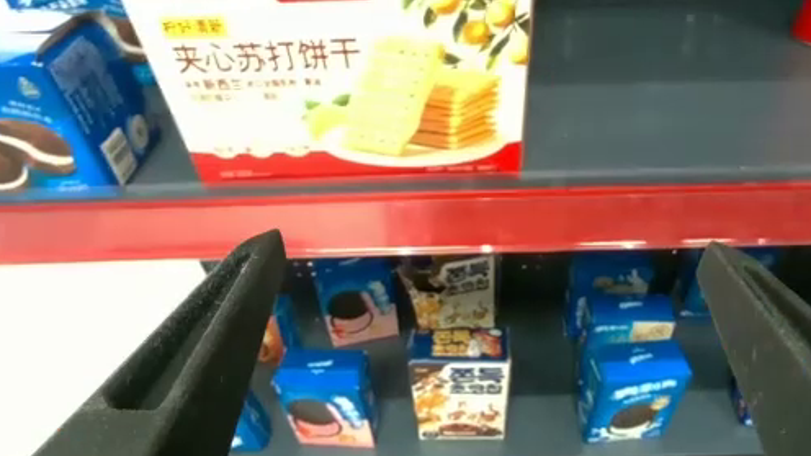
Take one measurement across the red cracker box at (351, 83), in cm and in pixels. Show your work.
True size ≈ 19.5 cm
Endpoints: (159, 83), (525, 83)
Apparent size = 525 − 159 = 366 px
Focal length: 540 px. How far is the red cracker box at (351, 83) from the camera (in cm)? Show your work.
Distance = focal length × true size / apparent size = 540 × 19.5 / 366 = 28.8 cm
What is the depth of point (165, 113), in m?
0.385
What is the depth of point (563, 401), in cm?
69.8
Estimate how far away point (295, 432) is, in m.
0.654
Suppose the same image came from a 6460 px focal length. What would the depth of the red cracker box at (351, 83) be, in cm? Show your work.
Distance = focal length × true size / apparent size = 6460 × 19.5 / 366 = 344.2 cm
